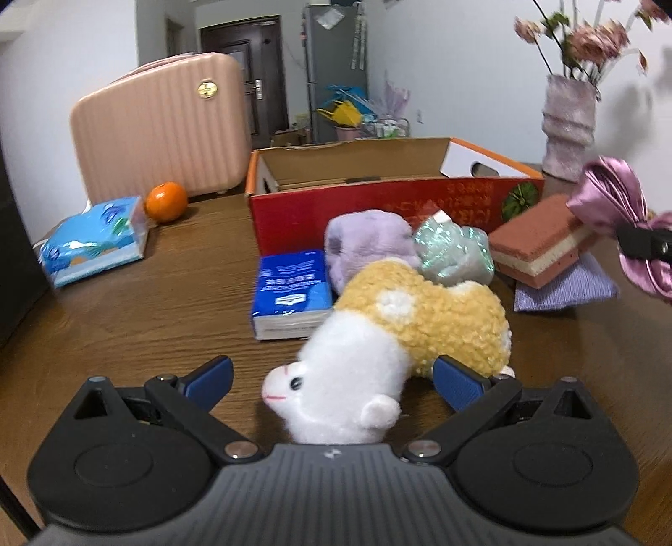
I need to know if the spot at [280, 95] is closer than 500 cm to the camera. yep
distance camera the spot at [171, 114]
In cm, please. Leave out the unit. 37.3
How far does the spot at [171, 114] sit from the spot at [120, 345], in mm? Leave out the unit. 350
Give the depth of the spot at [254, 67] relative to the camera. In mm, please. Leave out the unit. 3599
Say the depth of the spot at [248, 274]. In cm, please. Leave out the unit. 28.1
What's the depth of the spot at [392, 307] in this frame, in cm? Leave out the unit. 15.1
